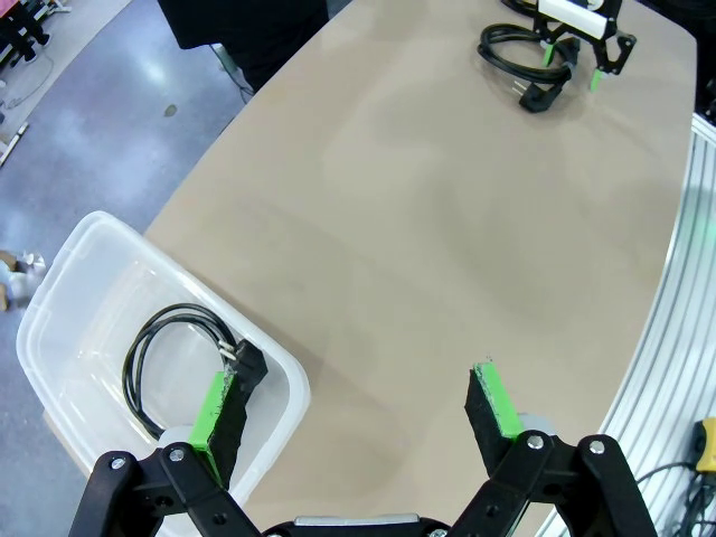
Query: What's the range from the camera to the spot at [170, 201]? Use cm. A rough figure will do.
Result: 51 cm
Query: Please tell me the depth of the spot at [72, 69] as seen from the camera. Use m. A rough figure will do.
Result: 2.18 m
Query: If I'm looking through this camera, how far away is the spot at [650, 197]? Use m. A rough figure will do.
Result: 0.42 m
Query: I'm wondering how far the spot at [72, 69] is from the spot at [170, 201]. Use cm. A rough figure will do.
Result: 286 cm
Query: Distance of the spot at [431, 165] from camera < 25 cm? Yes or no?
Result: no
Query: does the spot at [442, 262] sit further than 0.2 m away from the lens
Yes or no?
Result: yes
